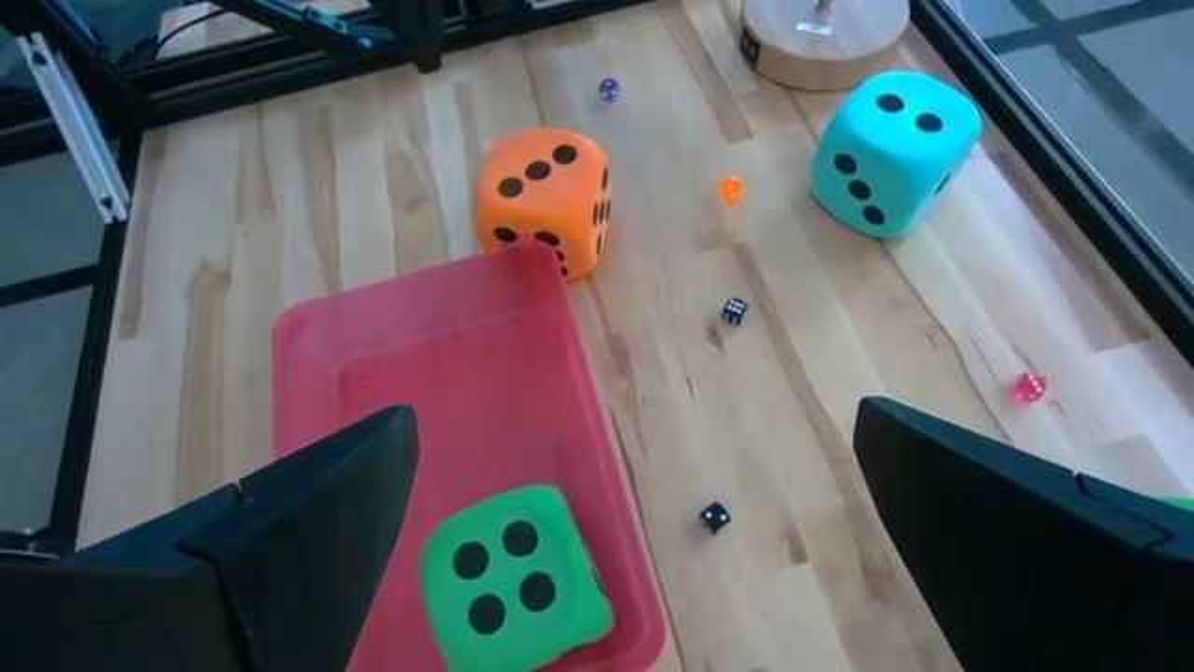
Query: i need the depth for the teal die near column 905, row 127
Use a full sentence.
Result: The teal die near column 905, row 127 is at a depth of 390 mm.
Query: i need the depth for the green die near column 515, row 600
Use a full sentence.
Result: The green die near column 515, row 600 is at a depth of 281 mm.
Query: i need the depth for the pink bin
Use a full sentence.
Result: The pink bin is at a depth of 441 mm.
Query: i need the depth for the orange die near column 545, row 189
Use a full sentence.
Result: The orange die near column 545, row 189 is at a depth of 396 mm.
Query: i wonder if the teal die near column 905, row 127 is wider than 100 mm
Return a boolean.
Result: false
